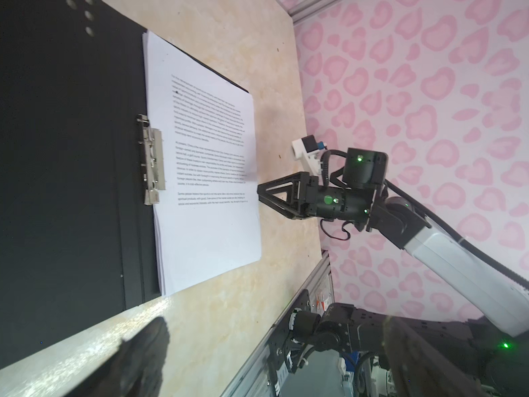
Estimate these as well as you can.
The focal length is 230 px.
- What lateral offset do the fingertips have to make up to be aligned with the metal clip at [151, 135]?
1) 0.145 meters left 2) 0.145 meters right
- 1
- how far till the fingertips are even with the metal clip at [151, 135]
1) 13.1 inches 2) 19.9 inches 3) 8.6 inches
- 3
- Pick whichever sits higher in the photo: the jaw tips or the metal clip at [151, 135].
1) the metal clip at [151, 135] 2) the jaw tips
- 1
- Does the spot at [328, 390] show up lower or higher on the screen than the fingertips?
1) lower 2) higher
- 1
